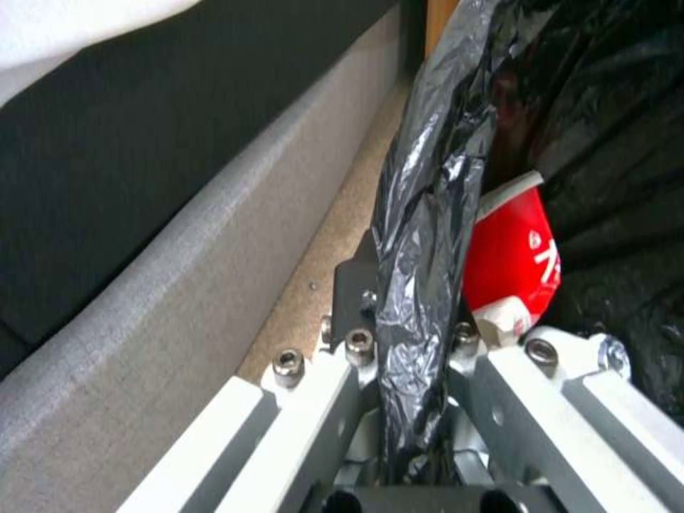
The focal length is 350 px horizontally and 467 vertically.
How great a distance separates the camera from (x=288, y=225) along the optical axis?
0.463 m

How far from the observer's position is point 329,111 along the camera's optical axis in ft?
1.604

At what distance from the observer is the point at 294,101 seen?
0.425 metres

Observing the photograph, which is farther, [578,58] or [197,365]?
[197,365]

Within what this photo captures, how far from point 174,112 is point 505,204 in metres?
0.267

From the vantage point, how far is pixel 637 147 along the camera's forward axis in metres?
0.179

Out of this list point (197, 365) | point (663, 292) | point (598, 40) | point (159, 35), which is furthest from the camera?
point (197, 365)

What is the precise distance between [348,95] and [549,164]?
38.2 cm

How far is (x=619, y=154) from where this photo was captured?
18.3 centimetres

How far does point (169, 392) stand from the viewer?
13.61 inches

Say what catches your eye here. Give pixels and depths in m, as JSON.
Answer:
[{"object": "red cup", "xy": [513, 249], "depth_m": 0.217}]

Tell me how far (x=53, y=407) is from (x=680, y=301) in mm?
417

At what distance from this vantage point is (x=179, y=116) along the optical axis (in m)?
0.298

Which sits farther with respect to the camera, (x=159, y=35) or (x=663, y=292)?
(x=159, y=35)

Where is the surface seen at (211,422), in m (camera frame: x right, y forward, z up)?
(-0.028, 0.073, -0.026)

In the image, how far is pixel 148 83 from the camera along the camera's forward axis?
265 mm

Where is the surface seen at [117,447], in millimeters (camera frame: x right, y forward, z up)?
(-207, 313, -128)

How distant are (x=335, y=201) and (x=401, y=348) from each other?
0.513m
